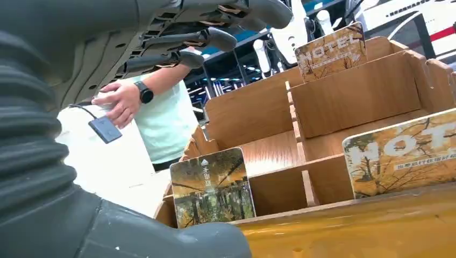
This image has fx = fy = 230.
### the gold-patterned card at (333, 53) how wide
1: 0.015 m 2: 0.032 m
2

### Is the patterned card at (209, 181) nearer the camera than the gold-patterned card at (333, 53), or is it the reverse?
1: the gold-patterned card 2: the patterned card
2

